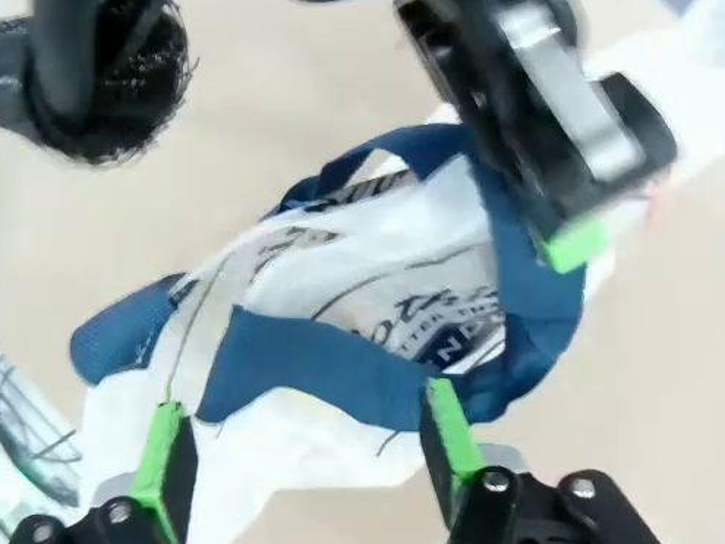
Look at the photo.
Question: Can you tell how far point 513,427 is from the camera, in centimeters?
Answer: Roughly 38.3 cm

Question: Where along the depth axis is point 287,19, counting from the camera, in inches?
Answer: Roughly 15.9 in

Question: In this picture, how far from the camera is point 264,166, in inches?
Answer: Roughly 16.1 in

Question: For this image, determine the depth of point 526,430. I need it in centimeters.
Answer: Roughly 38.2 cm

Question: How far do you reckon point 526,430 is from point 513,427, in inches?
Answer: Roughly 0.4 in

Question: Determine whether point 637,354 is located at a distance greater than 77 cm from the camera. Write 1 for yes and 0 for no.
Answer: 0

